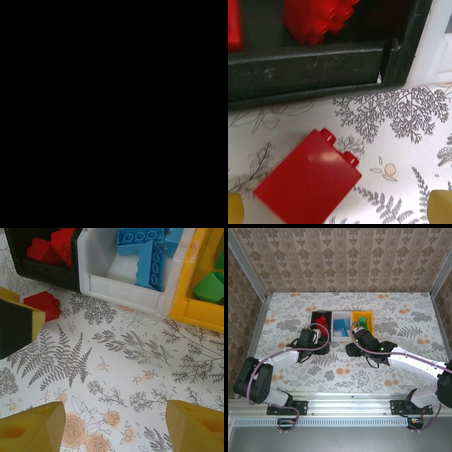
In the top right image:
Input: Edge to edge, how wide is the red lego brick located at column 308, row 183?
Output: 0.038 meters
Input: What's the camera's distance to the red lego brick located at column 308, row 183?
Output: 0.102 meters
